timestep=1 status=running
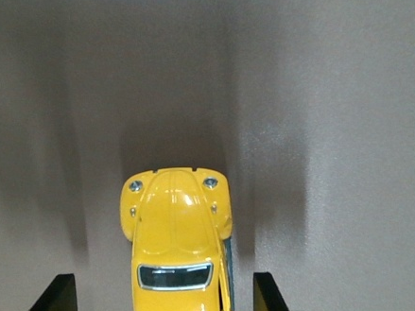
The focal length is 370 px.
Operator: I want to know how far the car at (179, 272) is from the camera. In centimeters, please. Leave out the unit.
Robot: 12.7
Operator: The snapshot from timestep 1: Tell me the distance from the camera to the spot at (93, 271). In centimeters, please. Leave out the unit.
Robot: 17.1
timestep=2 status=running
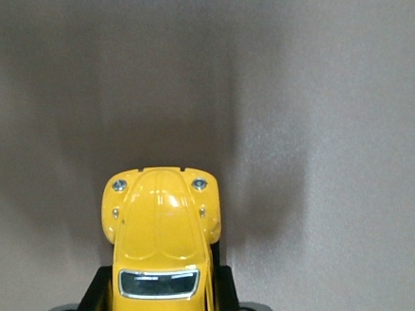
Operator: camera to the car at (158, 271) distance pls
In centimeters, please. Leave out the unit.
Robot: 12.0
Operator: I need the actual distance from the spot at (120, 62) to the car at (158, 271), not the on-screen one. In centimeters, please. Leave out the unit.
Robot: 8.1
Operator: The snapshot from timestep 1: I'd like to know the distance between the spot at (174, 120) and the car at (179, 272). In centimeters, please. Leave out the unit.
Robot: 6.4
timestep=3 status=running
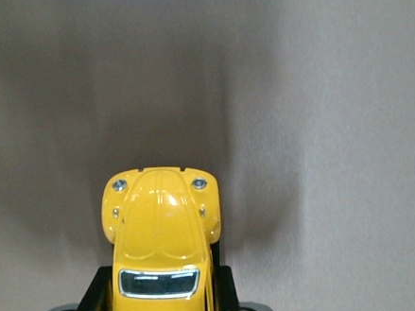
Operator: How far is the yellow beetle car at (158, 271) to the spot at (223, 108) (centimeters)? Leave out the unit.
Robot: 6.8
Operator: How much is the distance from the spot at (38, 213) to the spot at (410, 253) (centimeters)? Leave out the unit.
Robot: 16.1
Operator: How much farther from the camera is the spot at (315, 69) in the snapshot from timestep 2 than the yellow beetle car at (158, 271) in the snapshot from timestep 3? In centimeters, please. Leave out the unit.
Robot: 2.0
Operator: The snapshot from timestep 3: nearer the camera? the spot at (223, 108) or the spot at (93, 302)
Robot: spot at (93, 302)
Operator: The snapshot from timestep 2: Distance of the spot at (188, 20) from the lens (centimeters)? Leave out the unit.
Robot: 14.0
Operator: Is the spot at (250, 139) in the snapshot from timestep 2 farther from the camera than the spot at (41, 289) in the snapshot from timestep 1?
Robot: no
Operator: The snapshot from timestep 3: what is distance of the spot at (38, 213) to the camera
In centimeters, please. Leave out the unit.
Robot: 15.6
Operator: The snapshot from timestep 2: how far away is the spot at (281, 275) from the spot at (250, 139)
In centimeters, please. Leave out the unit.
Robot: 6.1
